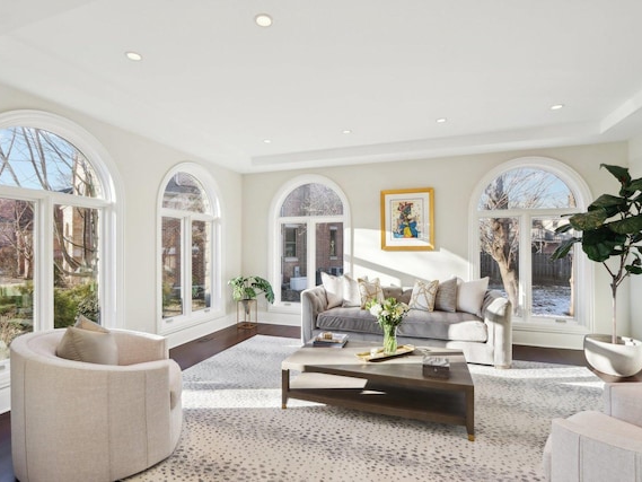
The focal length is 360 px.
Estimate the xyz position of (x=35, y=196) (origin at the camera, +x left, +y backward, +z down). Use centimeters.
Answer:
(264, -323, -41)

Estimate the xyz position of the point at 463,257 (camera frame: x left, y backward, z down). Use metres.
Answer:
(-2.04, -5.22, 0.24)

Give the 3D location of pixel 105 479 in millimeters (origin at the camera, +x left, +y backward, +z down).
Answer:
(1209, -1970, 1335)

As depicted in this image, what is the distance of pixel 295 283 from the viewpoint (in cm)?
623

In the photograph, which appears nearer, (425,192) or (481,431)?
(481,431)

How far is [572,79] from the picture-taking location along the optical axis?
10.7 ft

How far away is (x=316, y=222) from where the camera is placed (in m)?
6.08

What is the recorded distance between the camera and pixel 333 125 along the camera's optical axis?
4.39m

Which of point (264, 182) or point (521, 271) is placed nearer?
point (521, 271)

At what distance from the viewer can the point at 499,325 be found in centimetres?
392

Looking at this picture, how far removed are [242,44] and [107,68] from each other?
1.25m

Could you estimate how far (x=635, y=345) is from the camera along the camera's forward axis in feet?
12.2

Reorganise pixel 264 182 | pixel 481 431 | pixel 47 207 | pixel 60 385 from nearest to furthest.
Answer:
pixel 60 385 → pixel 481 431 → pixel 47 207 → pixel 264 182

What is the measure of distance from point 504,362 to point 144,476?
11.6 ft

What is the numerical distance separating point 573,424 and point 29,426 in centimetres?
277

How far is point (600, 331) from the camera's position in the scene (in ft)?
15.6

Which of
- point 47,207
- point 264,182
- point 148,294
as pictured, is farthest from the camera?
point 264,182

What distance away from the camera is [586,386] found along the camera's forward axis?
3.50 m

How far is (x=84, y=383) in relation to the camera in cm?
192

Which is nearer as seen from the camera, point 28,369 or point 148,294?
point 28,369

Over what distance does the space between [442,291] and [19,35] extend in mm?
4782

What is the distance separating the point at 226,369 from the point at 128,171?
100 inches

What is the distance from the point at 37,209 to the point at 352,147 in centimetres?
389
